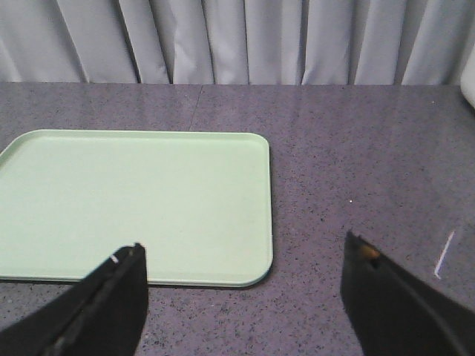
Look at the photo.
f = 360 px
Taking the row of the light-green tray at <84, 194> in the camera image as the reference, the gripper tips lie below it.
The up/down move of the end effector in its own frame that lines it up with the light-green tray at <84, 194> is 119 mm down.
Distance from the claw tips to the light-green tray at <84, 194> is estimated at 391 mm.
